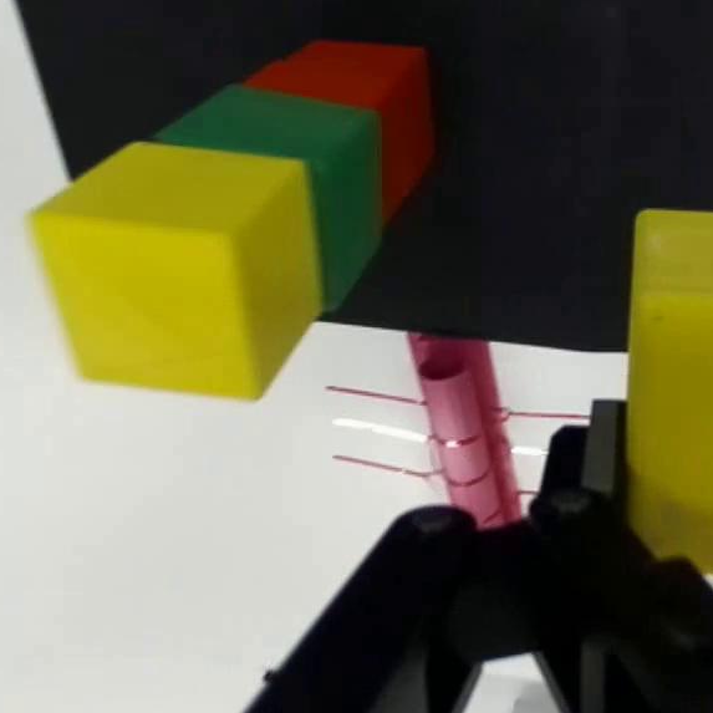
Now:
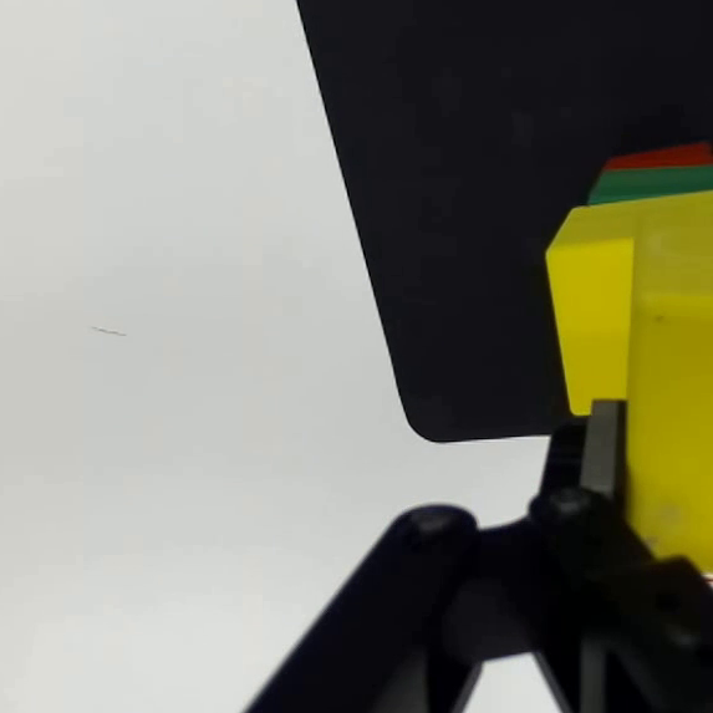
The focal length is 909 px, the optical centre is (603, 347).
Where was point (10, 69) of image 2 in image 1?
out of view
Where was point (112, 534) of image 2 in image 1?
out of view
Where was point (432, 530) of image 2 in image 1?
on the gripper
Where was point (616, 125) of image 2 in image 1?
out of view
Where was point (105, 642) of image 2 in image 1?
out of view
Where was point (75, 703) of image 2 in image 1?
out of view
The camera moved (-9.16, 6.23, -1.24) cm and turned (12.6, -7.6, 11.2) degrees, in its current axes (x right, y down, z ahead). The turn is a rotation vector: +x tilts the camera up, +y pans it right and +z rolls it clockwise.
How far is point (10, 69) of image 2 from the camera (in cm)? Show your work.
Match in image 1: out of view, so can't triangulate
Estimated depth ≈ 45.7 cm
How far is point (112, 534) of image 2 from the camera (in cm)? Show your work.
Match in image 1: out of view, so can't triangulate
Estimated depth ≈ 57.1 cm
